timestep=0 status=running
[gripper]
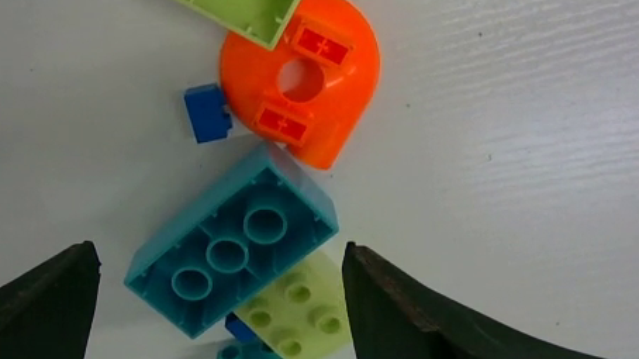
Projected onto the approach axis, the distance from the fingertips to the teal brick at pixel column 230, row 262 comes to 1 cm.
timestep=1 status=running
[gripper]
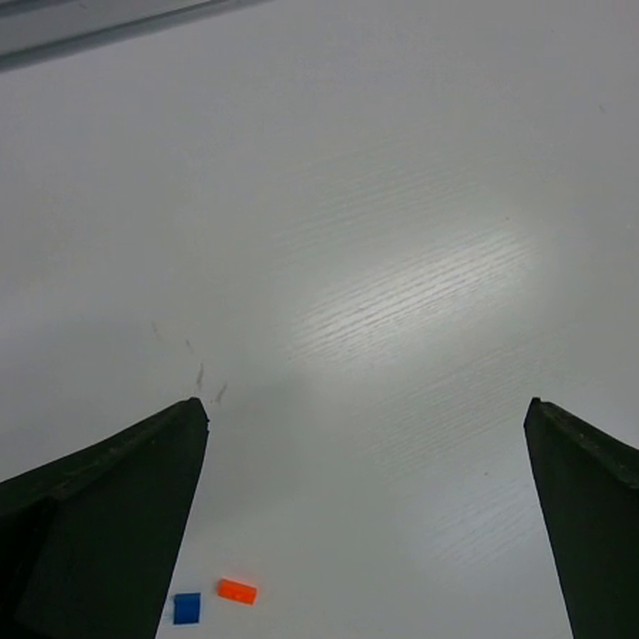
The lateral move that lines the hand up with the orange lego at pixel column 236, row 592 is 9 cm to the left.
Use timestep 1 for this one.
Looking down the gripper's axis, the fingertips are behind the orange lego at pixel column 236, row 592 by 3 cm.
